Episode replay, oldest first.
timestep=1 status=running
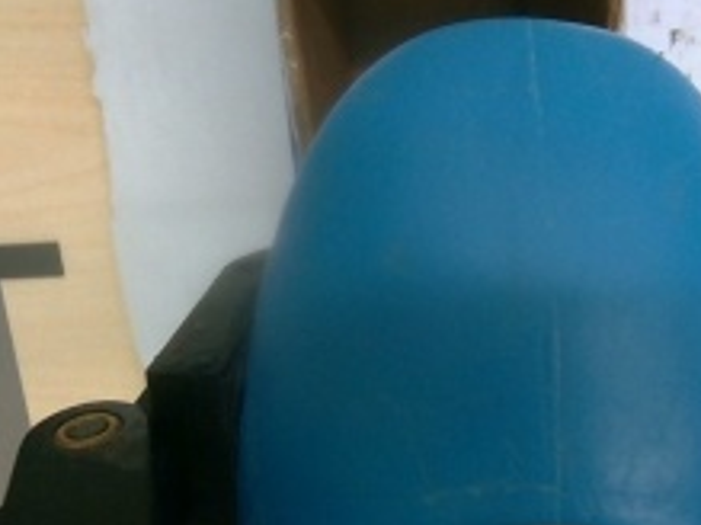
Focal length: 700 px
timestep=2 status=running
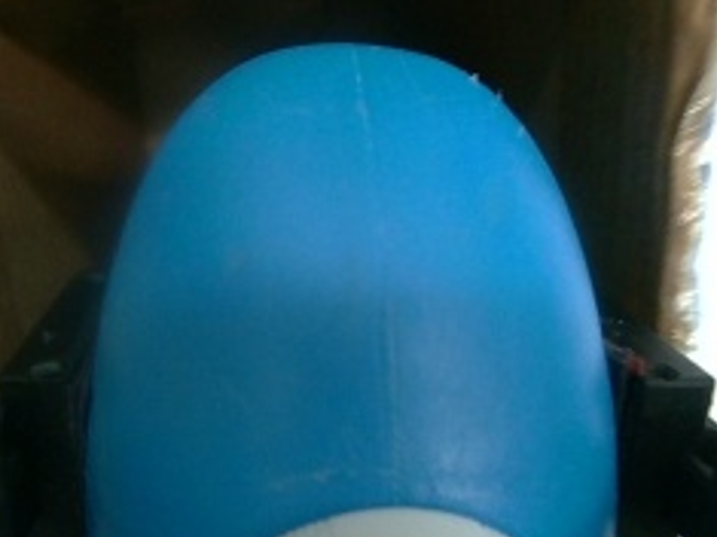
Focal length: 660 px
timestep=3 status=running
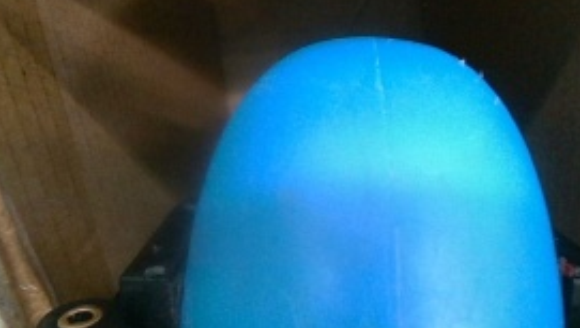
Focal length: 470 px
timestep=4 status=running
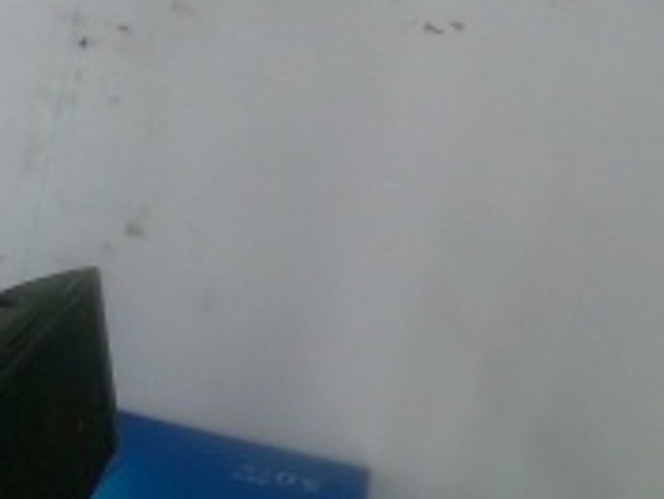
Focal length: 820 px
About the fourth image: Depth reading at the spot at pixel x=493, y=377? Roughly 33.2cm.
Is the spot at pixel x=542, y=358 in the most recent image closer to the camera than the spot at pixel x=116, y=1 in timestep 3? No.
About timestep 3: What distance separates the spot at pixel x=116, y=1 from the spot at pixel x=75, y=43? Roughly 2.5cm.
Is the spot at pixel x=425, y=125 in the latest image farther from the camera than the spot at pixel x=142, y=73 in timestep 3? Yes.
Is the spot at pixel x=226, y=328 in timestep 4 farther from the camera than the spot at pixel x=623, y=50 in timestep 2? Yes.
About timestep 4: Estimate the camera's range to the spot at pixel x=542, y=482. Roughly 33.5cm.
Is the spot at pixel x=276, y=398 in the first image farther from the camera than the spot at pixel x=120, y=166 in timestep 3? No.
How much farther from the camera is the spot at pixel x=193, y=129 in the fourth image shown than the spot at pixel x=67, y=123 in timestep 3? 24.0cm.
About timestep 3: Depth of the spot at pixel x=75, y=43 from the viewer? Roughly 9.5cm.
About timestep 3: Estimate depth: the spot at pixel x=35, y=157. Roughly 7.9cm.
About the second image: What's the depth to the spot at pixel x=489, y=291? Roughly 7.2cm.
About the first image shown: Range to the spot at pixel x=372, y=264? Roughly 7.1cm.
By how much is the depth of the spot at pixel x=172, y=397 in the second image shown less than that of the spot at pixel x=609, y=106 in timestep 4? 25.2cm.
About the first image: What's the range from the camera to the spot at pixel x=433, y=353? Roughly 6.6cm.
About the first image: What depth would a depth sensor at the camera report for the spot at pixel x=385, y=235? Roughly 7.2cm.
